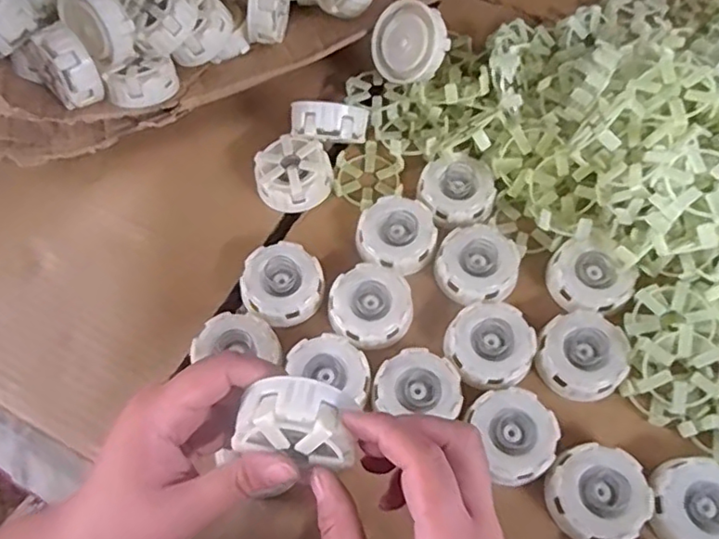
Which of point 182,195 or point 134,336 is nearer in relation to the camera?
point 134,336

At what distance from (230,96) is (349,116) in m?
0.121

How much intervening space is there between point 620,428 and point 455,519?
0.711 ft

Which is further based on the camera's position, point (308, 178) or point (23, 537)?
point (308, 178)

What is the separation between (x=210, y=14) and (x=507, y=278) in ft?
1.071

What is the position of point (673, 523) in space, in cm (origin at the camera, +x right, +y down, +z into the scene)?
(19.4, 15.8, 36.3)

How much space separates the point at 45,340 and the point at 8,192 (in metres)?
0.168

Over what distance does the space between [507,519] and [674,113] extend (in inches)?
11.56

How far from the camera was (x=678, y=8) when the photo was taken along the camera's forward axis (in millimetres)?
568

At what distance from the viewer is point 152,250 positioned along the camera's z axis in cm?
46.9

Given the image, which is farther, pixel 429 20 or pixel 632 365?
pixel 429 20

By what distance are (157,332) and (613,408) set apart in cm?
33.2

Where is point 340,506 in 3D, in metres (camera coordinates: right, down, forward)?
(-0.009, 0.109, 0.268)

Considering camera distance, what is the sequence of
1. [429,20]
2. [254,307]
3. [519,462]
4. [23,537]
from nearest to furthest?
[23,537] < [519,462] < [254,307] < [429,20]

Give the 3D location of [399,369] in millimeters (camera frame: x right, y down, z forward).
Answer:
(27, 69, 404)

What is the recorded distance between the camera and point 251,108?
521mm

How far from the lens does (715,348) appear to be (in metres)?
0.395

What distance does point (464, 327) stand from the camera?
417 millimetres

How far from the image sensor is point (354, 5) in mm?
516

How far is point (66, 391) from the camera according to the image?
1.363 feet

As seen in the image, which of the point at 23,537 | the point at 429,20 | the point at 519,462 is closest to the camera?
the point at 23,537

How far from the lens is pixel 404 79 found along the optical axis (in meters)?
0.494

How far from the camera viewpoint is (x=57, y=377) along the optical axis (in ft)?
1.383
